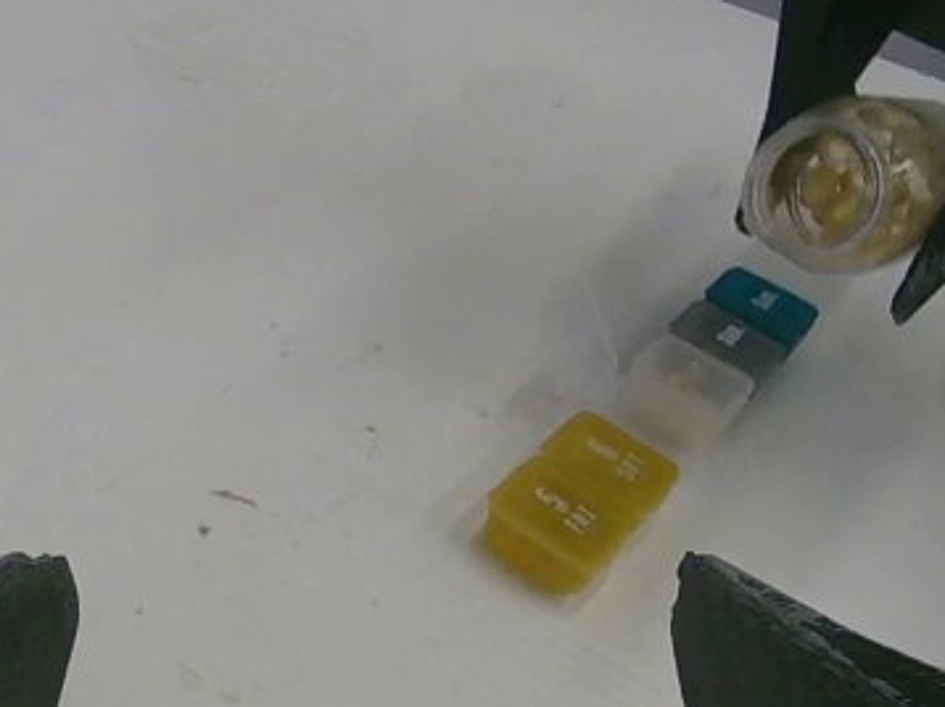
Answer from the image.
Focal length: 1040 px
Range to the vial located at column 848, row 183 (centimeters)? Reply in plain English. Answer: The estimated depth of the vial located at column 848, row 183 from the camera is 27.9 centimeters.
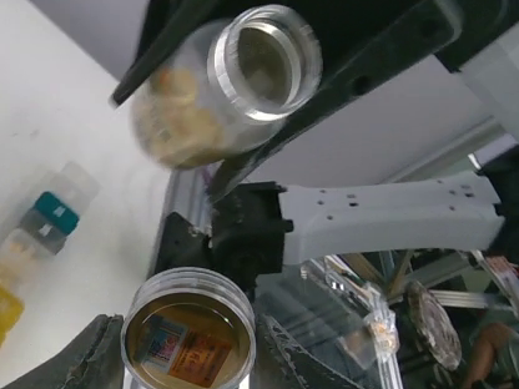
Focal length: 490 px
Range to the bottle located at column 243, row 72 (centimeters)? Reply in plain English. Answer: The estimated depth of the bottle located at column 243, row 72 from the camera is 16.3 centimeters.
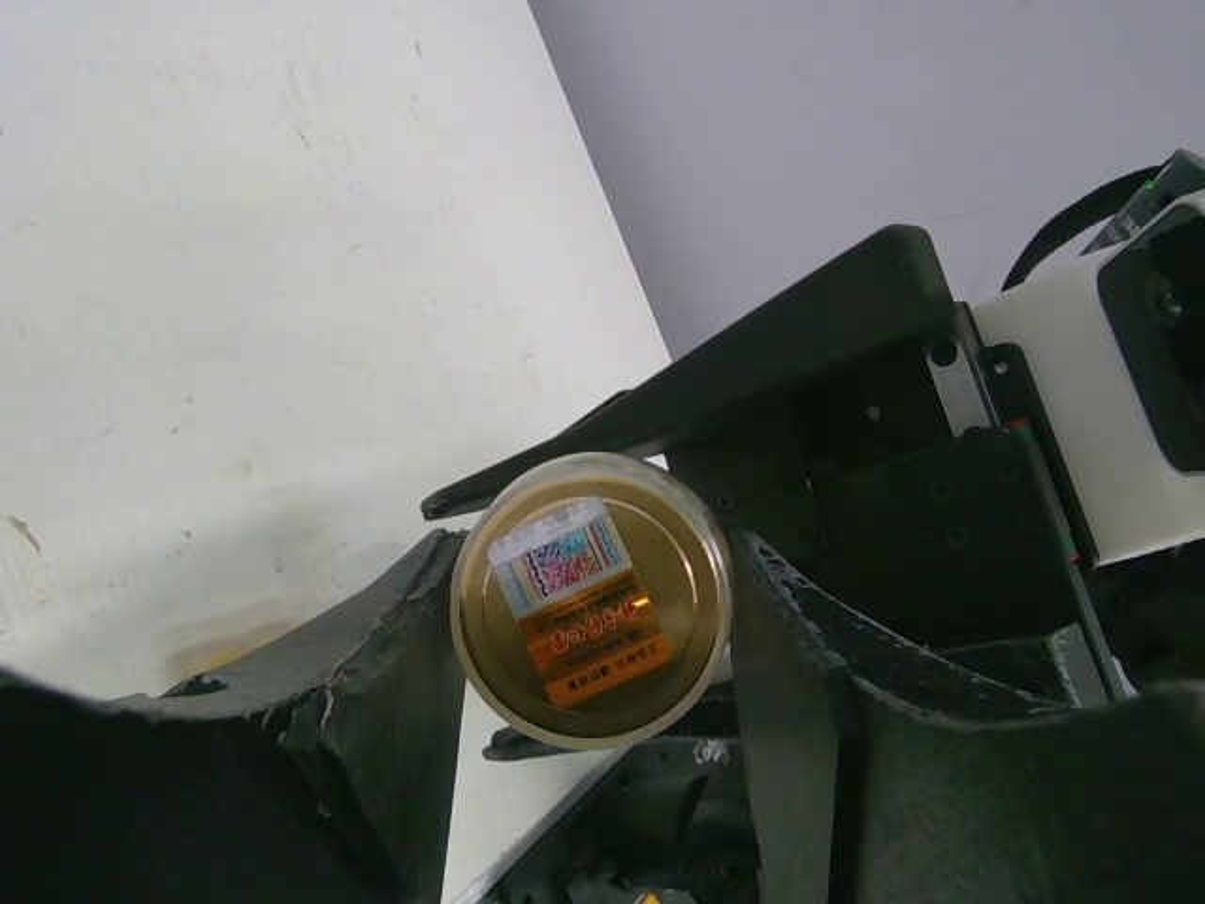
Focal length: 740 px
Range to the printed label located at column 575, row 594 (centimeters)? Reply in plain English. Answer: The estimated depth of the printed label located at column 575, row 594 from the camera is 10.0 centimeters.
